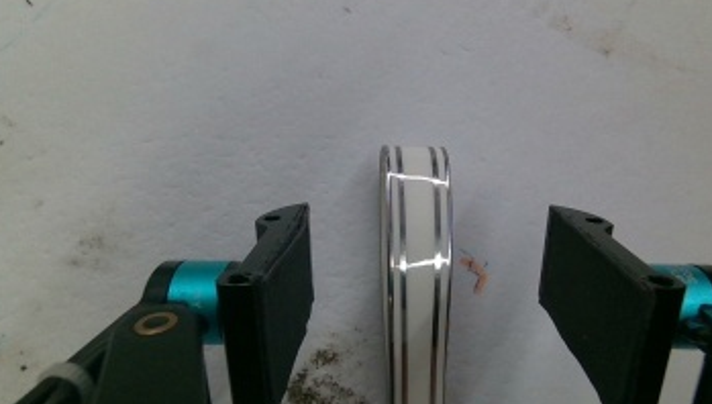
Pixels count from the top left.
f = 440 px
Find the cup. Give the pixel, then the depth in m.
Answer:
No cup in this image.
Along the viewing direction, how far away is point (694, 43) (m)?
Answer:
0.151 metres.
